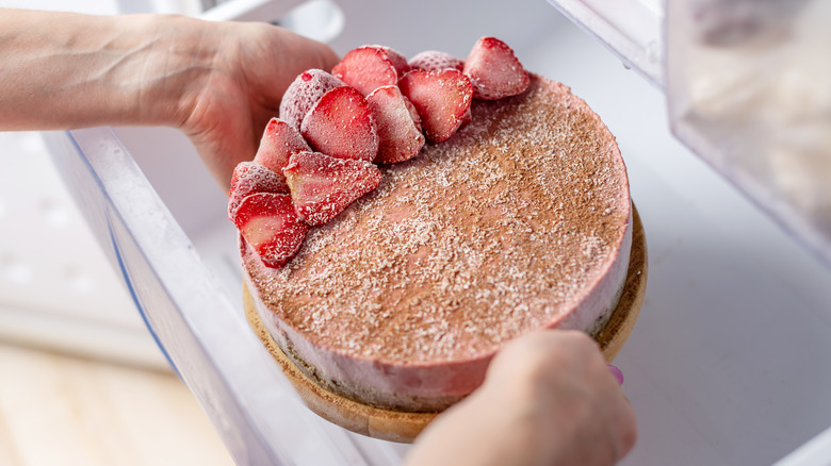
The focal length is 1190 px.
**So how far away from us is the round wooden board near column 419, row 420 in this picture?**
approximately 0.507 m

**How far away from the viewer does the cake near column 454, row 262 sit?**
approximately 0.521 m

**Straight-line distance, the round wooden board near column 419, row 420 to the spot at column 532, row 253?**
approximately 0.088 m

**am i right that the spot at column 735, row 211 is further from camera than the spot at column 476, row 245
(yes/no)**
yes

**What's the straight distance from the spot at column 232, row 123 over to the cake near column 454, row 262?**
approximately 0.184 m

